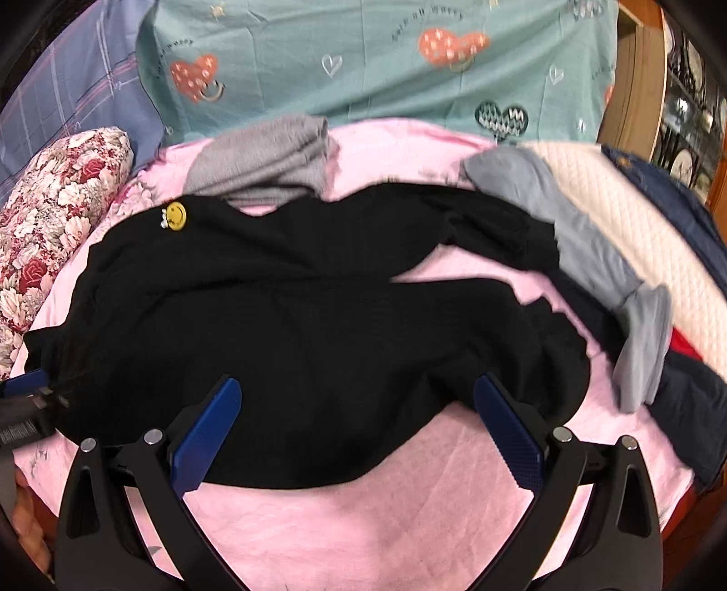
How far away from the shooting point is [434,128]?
0.52m

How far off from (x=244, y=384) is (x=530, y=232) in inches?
14.72

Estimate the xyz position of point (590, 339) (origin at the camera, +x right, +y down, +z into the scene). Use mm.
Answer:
(278, 51, 249)

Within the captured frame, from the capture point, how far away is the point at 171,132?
0.55 m

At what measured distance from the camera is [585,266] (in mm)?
291

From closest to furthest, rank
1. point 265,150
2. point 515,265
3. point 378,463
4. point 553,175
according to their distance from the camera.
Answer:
1. point 378,463
2. point 515,265
3. point 265,150
4. point 553,175

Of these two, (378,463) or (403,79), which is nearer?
(378,463)

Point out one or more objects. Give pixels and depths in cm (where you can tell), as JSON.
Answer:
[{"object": "grey-blue garment", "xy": [590, 254], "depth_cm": 30.2}, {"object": "floral pillow", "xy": [50, 201]}, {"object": "pink sheet", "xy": [409, 513], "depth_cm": 14.7}]

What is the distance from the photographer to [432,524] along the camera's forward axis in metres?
0.14

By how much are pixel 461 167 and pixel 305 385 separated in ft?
1.55

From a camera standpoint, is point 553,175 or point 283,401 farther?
point 553,175

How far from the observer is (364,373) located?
0.23m

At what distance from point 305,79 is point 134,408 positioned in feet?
2.15

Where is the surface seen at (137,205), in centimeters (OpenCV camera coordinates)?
(-46.4, -19.2, 42.3)

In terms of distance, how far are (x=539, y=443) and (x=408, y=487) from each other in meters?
0.14

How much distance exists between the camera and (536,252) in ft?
1.00

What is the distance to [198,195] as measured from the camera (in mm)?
347

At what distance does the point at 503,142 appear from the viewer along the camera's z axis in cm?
51.9
